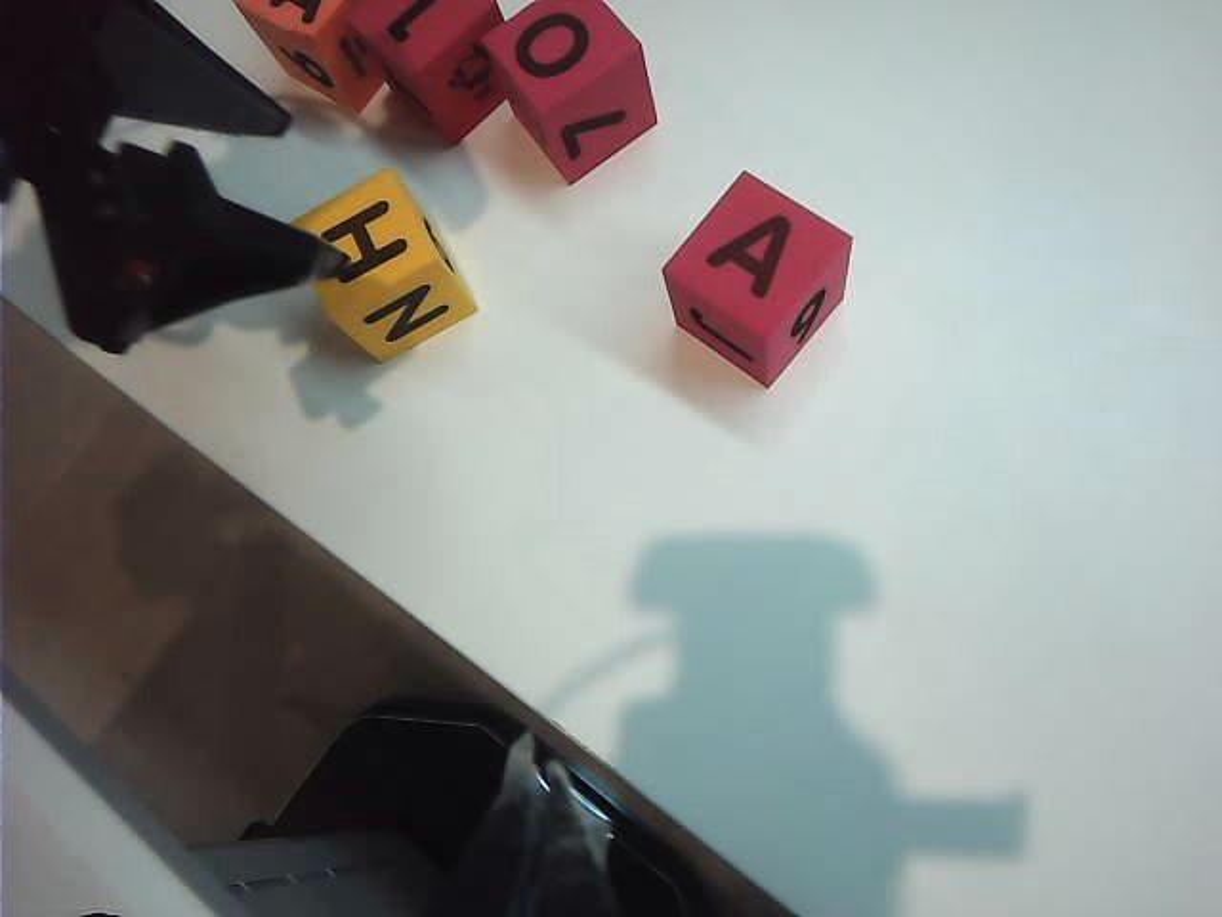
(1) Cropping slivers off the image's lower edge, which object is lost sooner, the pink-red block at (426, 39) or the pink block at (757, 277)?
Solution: the pink block
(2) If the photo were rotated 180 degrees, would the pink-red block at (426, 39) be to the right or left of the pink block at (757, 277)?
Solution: right
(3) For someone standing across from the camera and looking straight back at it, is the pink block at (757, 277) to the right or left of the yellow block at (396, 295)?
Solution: left
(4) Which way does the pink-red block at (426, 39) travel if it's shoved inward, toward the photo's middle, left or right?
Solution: right
